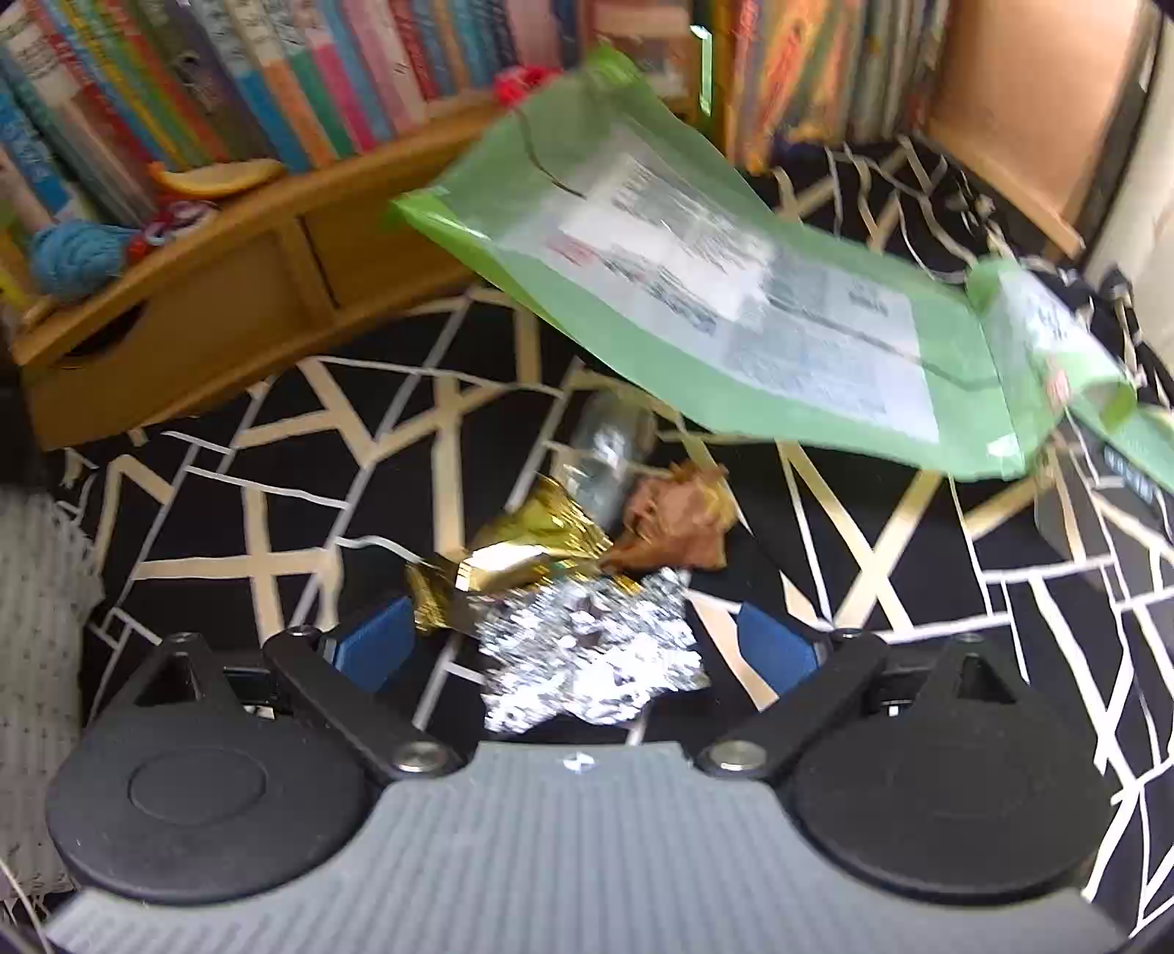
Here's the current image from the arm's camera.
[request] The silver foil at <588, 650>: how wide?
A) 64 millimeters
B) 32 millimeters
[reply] A
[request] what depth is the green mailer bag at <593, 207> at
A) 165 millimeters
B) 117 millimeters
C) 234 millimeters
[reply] C
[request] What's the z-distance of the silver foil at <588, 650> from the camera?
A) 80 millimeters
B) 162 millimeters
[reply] B
